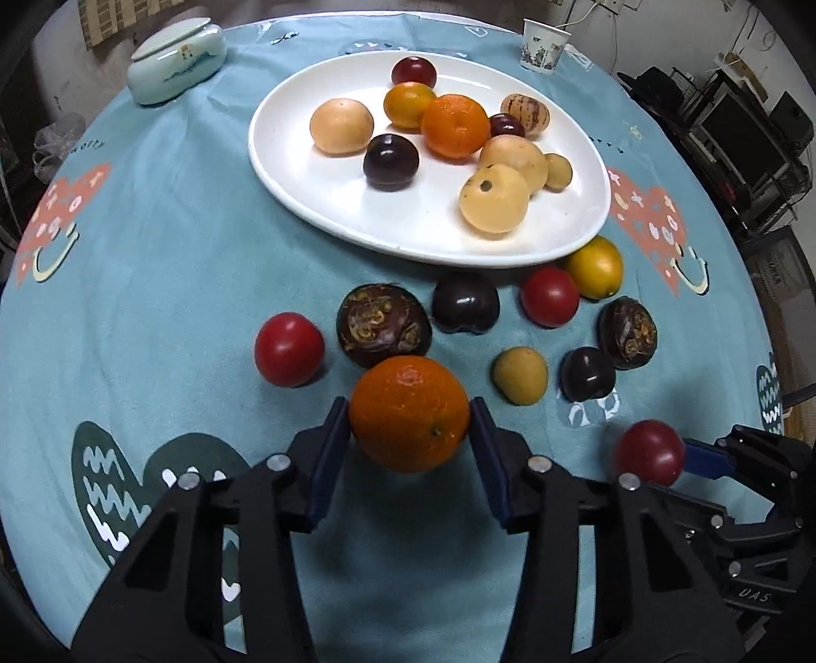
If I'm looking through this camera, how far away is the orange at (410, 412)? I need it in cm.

The depth is 10.1cm.

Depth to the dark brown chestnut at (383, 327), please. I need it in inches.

The camera is 5.1in from the dark brown chestnut at (383, 327).

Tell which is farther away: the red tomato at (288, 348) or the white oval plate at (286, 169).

My answer is the white oval plate.

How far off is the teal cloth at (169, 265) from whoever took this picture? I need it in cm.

The teal cloth at (169, 265) sits about 14.1cm away.

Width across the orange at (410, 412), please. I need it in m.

Looks like 0.044m.

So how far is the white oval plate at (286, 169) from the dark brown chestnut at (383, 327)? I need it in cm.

I'd say 11.6cm.

